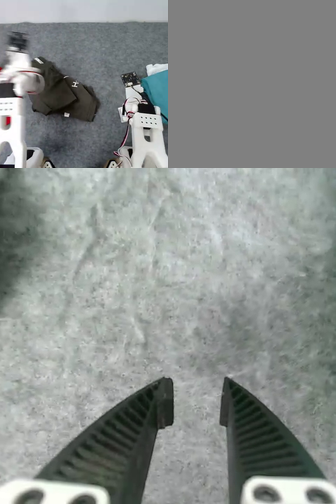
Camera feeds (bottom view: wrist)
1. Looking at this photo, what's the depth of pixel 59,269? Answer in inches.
The depth is 5.8 inches.
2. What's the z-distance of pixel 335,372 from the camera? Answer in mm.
I'd say 156 millimetres.
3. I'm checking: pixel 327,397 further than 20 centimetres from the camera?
No.
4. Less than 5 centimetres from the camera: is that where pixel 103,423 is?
No.
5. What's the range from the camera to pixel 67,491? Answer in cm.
It's about 7.2 centimetres away.
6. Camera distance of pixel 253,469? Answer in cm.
Pixel 253,469 sits about 8.3 centimetres away.
